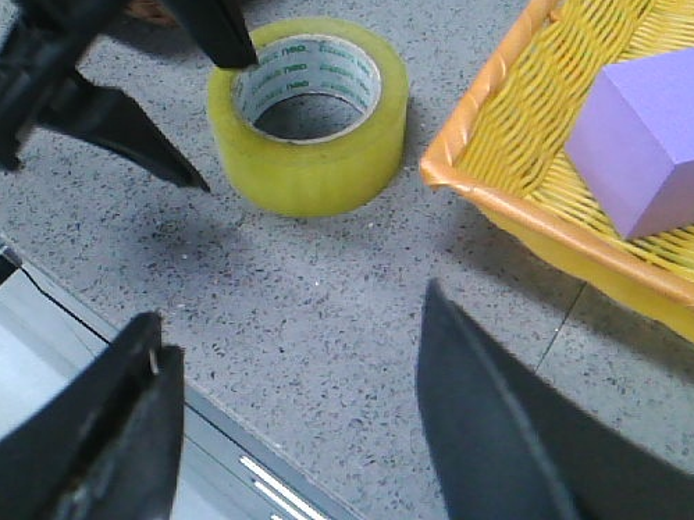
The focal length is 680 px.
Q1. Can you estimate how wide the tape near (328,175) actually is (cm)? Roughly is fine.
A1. 10 cm

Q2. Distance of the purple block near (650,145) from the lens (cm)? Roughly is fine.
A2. 30 cm

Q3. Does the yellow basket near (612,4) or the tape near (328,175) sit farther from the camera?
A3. The yellow basket

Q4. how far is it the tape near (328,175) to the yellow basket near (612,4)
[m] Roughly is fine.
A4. 0.21 m

